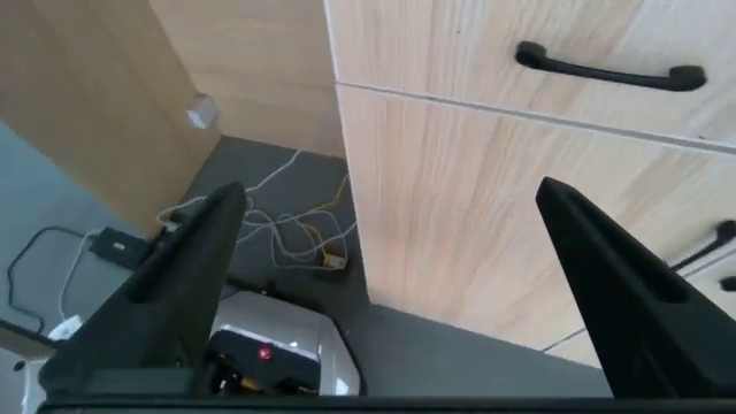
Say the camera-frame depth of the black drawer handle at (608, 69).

Approximately 0.286 m.

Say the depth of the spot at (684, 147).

Approximately 0.332 m.

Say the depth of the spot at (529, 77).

Approximately 0.310 m.

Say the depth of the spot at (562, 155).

Approximately 0.378 m.

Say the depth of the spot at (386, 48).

Approximately 0.321 m.

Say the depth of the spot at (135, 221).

Approximately 1.173 m.

